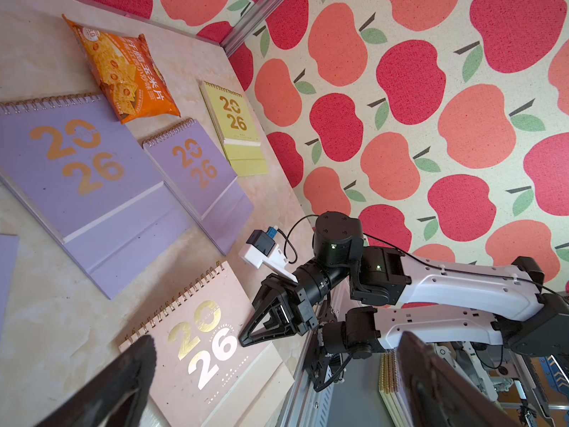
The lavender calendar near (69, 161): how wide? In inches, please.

6.2in

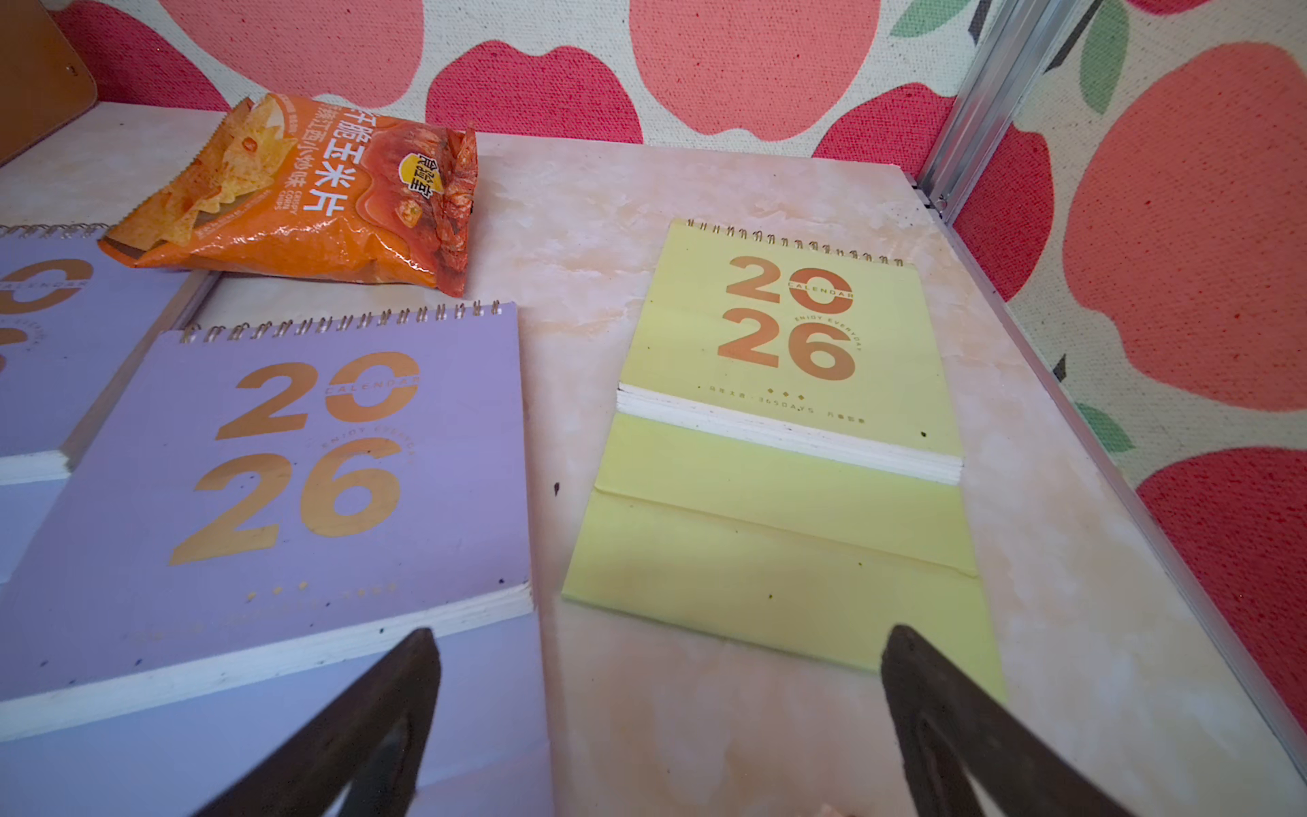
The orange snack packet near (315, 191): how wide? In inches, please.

3.8in

